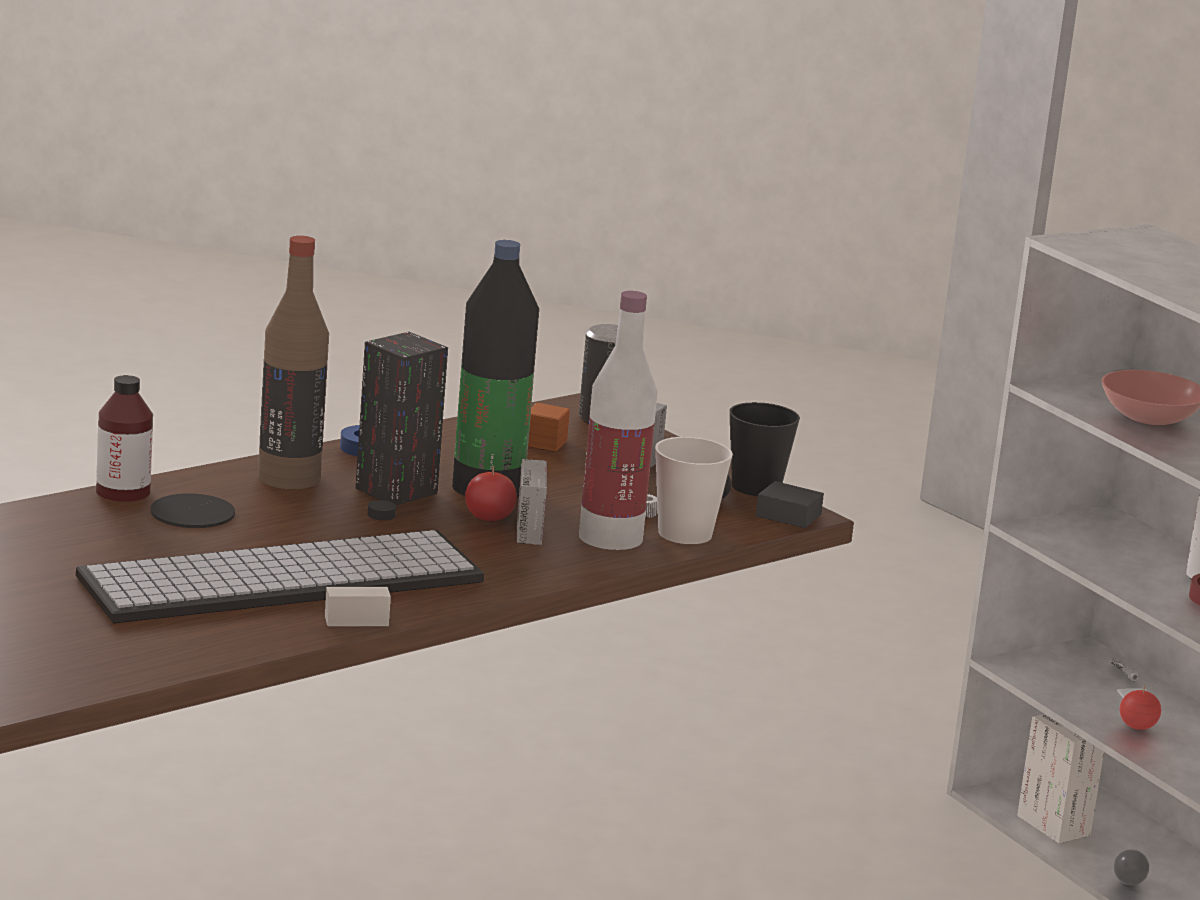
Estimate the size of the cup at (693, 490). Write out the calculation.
Actual span ≈ 13.1 cm
Endpoints: (693, 437), (693, 543)
Span in the image = 543 - 437 = 106 px
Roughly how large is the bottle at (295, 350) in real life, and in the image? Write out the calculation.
Actual span ≈ 30.8 cm
Endpoints: (288, 488), (302, 236)
Span in the image = sqrt((302 - 288)^2 + (488 - 236)^2) = 252 px
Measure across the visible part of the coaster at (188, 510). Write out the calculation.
Actual span ≈ 9.7 cm
Endpoints: (150, 510), (234, 510)
Span in the image = 234 - 150 = 84 px
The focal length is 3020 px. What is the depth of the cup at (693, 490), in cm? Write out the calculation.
Distance from the camera = focal length * actual span / span in the image = 3020 * 13.1 / 106 = 373.2 cm
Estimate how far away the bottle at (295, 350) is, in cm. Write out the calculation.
Distance from the camera = focal length * actual span / span in the image = 3020 * 30.8 / 252 = 369.1 cm
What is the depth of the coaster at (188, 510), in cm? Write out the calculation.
Distance from the camera = focal length * actual span / span in the image = 3020 * 9.7 / 84 = 348.7 cm
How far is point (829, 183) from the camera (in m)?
6.775
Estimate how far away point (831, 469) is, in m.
6.138
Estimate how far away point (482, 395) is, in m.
3.595
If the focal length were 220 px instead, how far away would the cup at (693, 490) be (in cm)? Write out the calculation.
Distance from the camera = focal length * actual span / span in the image = 220 * 13.1 / 106 = 27.2 cm
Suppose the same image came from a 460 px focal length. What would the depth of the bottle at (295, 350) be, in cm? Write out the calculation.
Distance from the camera = focal length * actual span / span in the image = 460 * 30.8 / 252 = 56.2 cm
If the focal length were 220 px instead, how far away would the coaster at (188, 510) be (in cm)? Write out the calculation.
Distance from the camera = focal length * actual span / span in the image = 220 * 9.7 / 84 = 25.4 cm
